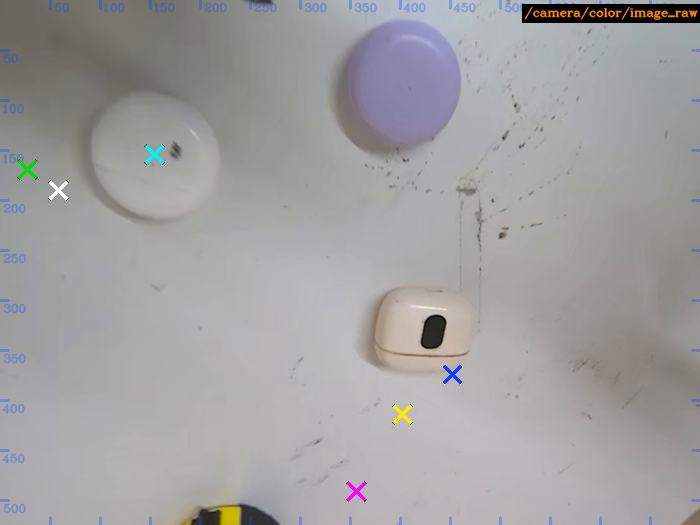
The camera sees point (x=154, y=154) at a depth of 0.220 metres.
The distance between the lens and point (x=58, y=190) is 0.230 metres.
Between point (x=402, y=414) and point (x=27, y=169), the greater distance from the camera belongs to point (x=402, y=414).
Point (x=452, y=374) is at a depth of 0.294 metres.
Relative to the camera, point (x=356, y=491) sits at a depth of 0.326 metres.
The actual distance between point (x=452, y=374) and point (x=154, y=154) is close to 0.192 metres.
